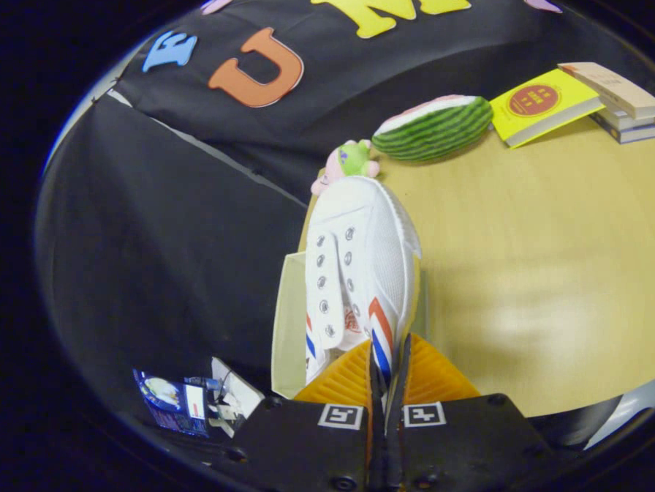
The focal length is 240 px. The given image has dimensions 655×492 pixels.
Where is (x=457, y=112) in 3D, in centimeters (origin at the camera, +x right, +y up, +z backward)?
(24.1, 31.4, -34.4)

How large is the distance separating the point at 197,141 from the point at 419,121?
850 millimetres

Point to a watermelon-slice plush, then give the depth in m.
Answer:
(434, 129), 0.382 m

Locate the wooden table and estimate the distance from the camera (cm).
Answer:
(566,270), 20.1 cm

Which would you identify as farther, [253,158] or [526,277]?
[253,158]

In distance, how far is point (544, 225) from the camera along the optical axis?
25.1cm

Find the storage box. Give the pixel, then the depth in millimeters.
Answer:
[288, 322], 382 millimeters

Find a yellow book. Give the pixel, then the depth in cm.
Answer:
(542, 107), 22.7 cm

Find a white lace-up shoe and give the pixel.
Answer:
(365, 263)

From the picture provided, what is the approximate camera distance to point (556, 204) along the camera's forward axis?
240 millimetres

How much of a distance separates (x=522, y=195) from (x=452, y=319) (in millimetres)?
283

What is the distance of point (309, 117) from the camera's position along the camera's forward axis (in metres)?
0.662

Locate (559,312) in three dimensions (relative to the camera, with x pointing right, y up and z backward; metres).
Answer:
(0.307, -0.110, -0.189)

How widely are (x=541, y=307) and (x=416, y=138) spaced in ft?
1.420

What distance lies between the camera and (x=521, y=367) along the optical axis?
0.197 metres

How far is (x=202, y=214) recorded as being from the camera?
2.858ft

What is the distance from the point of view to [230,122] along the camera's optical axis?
685 mm

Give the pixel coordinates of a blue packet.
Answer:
[172, 402]

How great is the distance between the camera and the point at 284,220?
3.558 ft

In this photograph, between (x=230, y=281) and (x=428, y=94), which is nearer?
(x=428, y=94)

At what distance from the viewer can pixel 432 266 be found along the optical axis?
388 millimetres

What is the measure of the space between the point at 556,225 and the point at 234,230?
1.057 meters

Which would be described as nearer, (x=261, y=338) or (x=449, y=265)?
(x=449, y=265)
